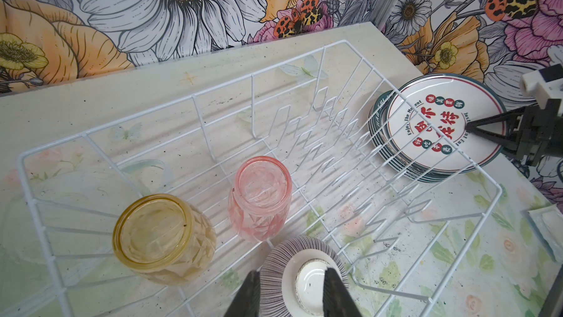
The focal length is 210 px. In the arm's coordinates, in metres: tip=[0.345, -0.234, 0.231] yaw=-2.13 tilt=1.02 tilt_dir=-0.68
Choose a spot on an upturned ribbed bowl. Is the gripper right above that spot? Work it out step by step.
Upturned ribbed bowl: pixel (304, 290)
Going straight down, the gripper lands at: (259, 293)
Offset right in the picture: about 0.041 m
Offset up in the picture: about 0.000 m
Picture right, in the arm's axes = (cos(yaw), sin(yaw)) = (cos(-2.13), sin(-2.13)) = (-0.531, -0.848)
Picture up, in the arm's axes = (-sin(yaw), cos(yaw)) = (0.848, -0.531)
Move = offset right * picture right + offset up * picture up = 0.041 * (-0.531, -0.848) + 0.000 * (0.848, -0.531) = (-0.022, -0.035) m
Target = tip + move = (0.345, -0.234) + (-0.022, -0.035) = (0.323, -0.269) m
Length of the move = sqrt((-0.022)^2 + (-0.035)^2) = 0.041 m
Lined up (within 0.02 m)? 0.041 >= 0.02, so no
